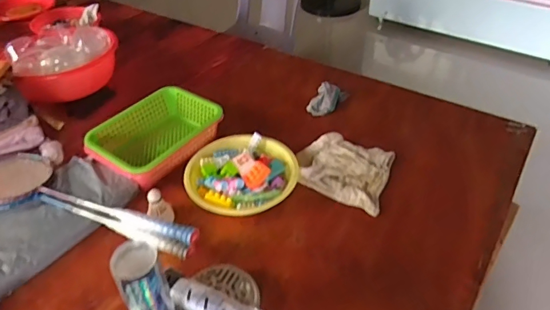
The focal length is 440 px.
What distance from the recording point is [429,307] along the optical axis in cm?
77.9

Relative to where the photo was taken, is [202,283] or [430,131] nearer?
[202,283]

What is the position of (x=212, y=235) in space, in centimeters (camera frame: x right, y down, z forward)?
(-13.8, 18.0, 98.0)

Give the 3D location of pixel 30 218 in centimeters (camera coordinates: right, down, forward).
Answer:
(-52.1, 13.5, 94.0)

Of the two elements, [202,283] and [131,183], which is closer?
[202,283]

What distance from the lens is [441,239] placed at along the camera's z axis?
0.903 metres

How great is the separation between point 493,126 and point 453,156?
0.613 ft

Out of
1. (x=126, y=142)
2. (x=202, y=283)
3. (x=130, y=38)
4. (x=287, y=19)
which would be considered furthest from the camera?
(x=287, y=19)

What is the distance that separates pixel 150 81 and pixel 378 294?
3.275ft

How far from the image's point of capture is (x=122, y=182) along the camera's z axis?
100.1cm

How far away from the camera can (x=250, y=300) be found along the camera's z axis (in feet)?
2.556

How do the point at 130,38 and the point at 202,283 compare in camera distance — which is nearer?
the point at 202,283

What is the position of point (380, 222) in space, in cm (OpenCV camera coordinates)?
(22.6, 14.4, 94.2)

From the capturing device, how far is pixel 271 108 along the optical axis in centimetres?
135.7

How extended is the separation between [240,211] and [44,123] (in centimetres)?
64.3

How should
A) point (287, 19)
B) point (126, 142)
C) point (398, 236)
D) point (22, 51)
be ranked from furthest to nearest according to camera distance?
1. point (287, 19)
2. point (22, 51)
3. point (126, 142)
4. point (398, 236)

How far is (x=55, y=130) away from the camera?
3.975 ft

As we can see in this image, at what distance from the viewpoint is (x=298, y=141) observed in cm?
135.0

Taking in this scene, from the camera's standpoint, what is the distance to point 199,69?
1475mm

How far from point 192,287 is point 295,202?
1.027 feet

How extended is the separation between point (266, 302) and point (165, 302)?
20.2 centimetres

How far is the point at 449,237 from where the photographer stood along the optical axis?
90.9 centimetres

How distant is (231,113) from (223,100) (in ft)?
0.160
